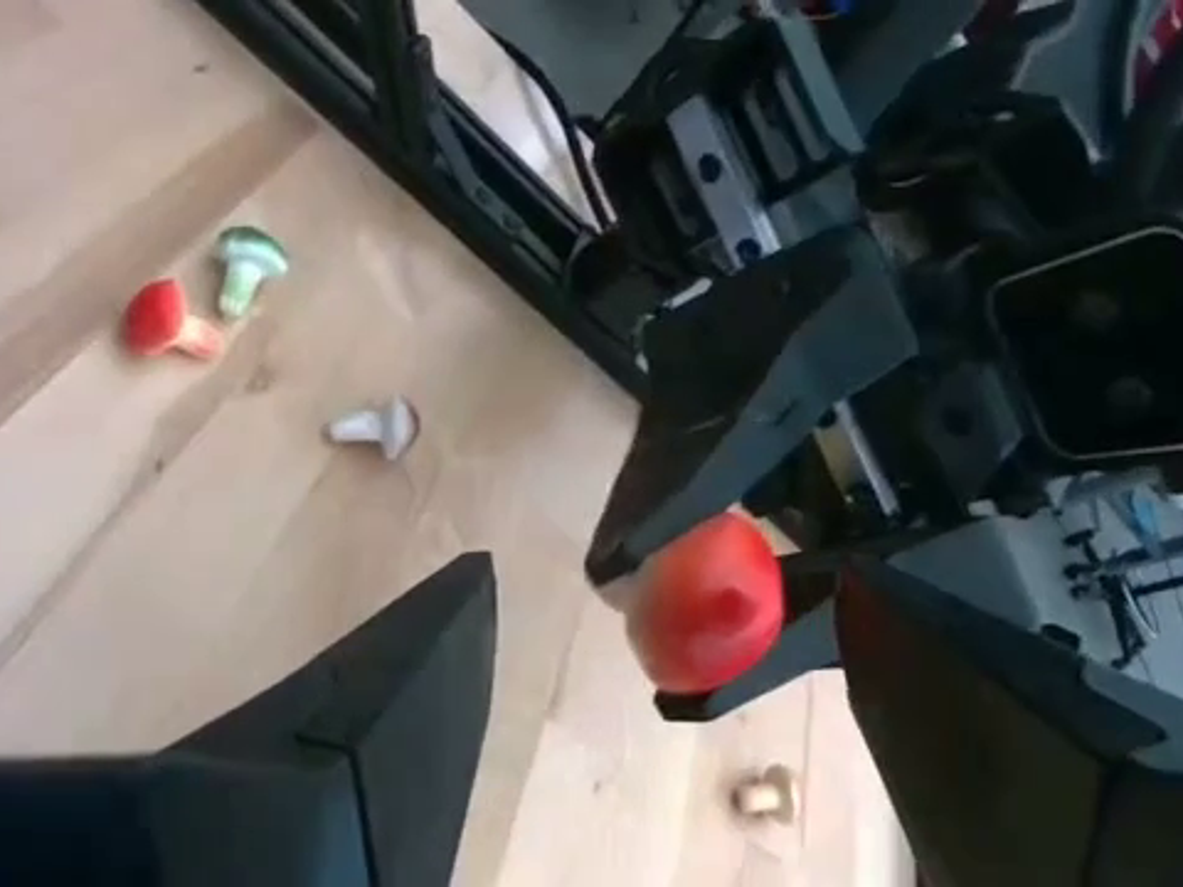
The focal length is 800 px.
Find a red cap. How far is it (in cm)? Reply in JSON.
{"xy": [706, 607], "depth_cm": 11.8}
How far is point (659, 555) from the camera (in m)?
0.125
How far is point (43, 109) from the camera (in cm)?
30.4
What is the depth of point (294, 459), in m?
0.320
